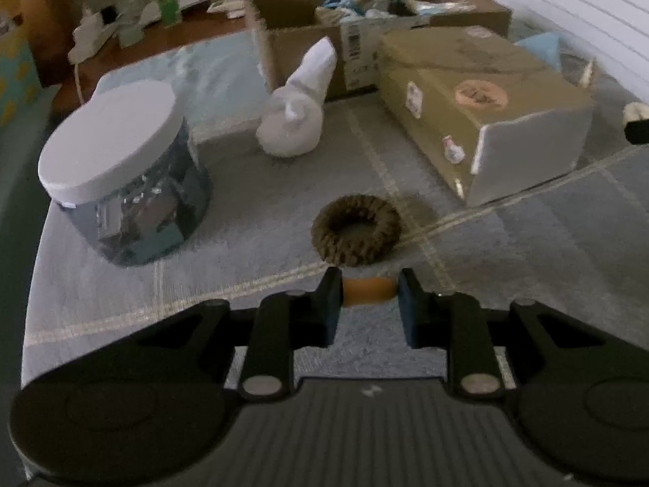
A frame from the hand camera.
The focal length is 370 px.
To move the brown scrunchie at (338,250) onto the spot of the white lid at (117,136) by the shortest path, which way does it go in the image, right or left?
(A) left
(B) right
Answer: A
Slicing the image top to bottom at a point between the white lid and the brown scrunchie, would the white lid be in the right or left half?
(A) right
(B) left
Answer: B
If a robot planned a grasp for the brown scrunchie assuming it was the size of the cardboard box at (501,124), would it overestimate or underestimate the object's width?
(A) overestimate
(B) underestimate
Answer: A
